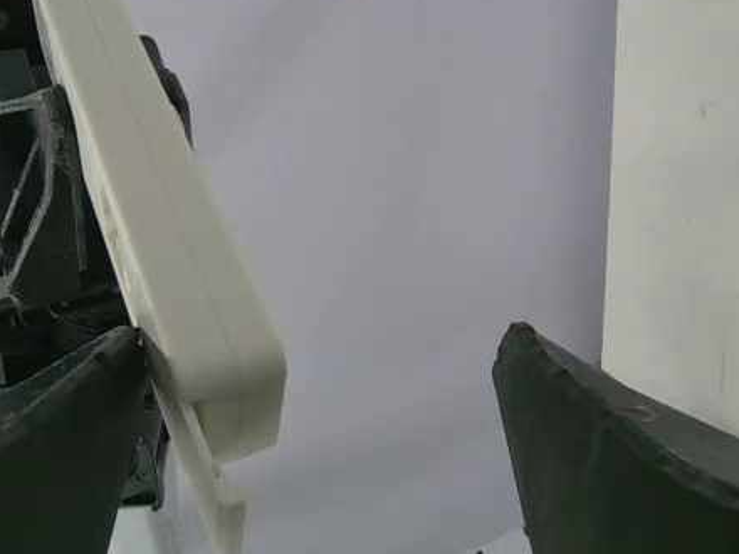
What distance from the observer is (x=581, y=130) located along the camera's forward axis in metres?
0.764

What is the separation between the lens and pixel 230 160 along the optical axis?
0.733 metres

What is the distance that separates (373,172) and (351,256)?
0.298 ft

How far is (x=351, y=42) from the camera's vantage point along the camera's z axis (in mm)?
722

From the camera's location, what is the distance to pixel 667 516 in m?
0.079

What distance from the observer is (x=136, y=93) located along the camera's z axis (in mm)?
156

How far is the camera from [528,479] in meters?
0.131

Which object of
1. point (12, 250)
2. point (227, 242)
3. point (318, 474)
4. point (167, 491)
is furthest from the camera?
point (318, 474)

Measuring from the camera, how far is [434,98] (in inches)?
29.21

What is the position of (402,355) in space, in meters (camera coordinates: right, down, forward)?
(0.034, 0.084, 0.795)

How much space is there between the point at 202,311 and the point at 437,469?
74.1cm

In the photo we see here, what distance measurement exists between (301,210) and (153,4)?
25.1 centimetres

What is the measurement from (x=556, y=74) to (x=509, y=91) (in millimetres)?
52

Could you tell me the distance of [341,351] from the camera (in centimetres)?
78.6

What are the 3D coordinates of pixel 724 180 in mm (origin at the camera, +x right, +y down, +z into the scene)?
(258, -71, 537)

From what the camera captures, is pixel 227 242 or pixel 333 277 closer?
pixel 227 242

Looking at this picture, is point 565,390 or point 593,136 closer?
point 565,390

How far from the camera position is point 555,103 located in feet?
2.479

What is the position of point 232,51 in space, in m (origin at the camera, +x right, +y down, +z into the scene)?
(-0.137, -0.226, 0.711)

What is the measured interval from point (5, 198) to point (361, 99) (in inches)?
20.84

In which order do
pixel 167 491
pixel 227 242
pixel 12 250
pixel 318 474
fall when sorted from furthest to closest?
pixel 318 474, pixel 167 491, pixel 12 250, pixel 227 242

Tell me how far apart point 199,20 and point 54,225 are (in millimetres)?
561
